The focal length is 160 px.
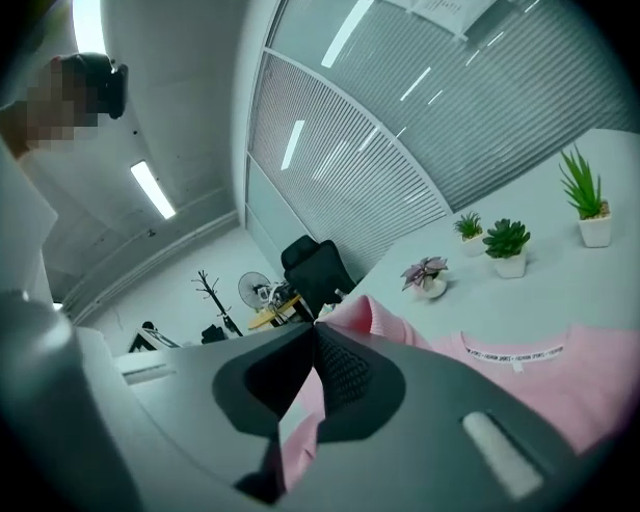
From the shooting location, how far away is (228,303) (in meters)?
2.87

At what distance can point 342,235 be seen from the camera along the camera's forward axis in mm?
1220

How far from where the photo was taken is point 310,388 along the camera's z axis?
25.7 cm

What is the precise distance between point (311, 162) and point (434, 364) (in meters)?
1.19

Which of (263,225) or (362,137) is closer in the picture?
(362,137)

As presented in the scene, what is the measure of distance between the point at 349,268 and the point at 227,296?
2.74m

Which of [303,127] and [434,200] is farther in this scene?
[303,127]

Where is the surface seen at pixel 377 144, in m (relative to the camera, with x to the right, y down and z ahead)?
(0.285, -0.540, 0.644)

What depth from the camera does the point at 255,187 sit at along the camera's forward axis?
1.90 m

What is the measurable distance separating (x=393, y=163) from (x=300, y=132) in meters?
0.68

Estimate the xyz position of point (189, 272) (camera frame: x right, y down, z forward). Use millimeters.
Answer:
(-2776, 385, 2781)

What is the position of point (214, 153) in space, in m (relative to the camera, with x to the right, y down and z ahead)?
(-1.736, -1.679, 1.992)

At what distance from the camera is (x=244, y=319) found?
2.88 meters

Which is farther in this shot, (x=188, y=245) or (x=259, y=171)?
(x=188, y=245)

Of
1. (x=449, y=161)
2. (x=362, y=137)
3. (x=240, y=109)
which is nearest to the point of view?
(x=449, y=161)

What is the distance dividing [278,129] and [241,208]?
209.3 cm

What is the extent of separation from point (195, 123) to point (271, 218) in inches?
70.34

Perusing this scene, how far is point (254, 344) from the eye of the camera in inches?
2.88

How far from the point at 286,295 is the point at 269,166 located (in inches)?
51.04

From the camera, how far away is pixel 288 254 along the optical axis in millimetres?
1272

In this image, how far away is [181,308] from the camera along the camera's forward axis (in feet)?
8.30

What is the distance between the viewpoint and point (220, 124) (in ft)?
5.17

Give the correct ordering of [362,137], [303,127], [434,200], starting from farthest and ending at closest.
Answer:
[303,127]
[362,137]
[434,200]
